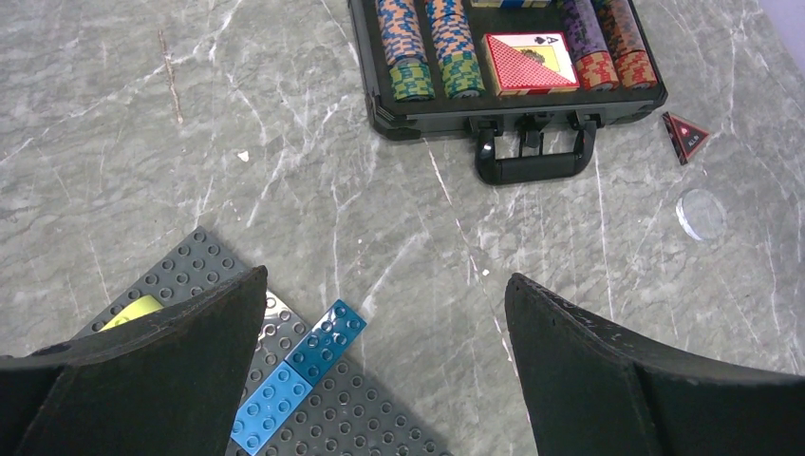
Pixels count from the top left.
Query: In which direction and by how much should the end effector translate sideways to align with the building plate at (370, 418)? Round it. Spell it out.
Result: two centimetres to the left
Query: In which direction and by how much should the end effector translate sideways to align with the handle at (531, 161)? Round it. Spell it out.
Result: fourteen centimetres to the right
Query: The handle at (531, 161): how far in front of the fingers, along the direction the hand points? Round it. Spell it out.
Result: twenty-four centimetres
Query: Say the depth of the building plate at (370, 418). Round it. Spell it out.
Result: thirty-three centimetres
